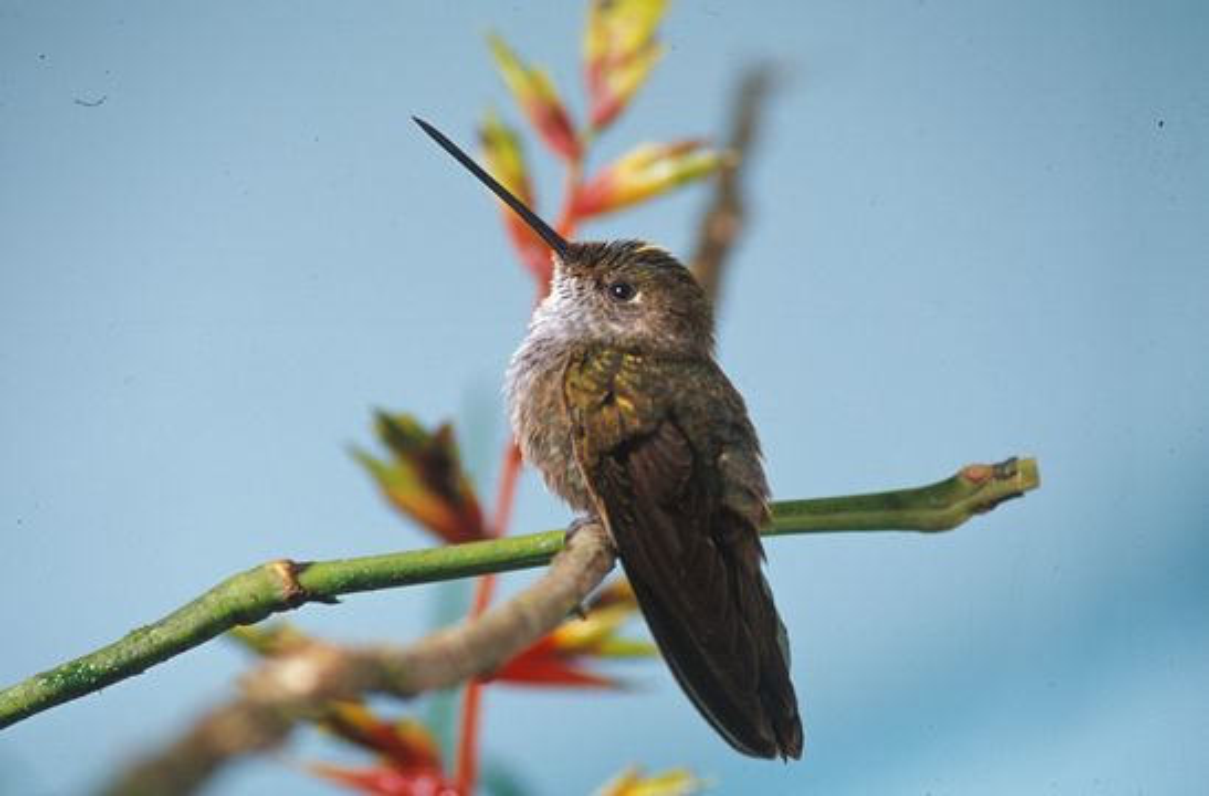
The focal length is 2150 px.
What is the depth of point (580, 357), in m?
0.383
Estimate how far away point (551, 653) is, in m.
0.340
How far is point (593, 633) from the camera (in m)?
0.344
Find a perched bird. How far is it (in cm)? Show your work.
Pixel: (659, 465)
Endpoints: (421, 120), (783, 757)
Size in pixels = √((783 - 421)² + (757 - 120)²) = 733 px
Physical size ≈ 12.3 cm
Distance = focal length · physical size / size in pixels = 2150 · 12.3 / 733 = 36.1 cm
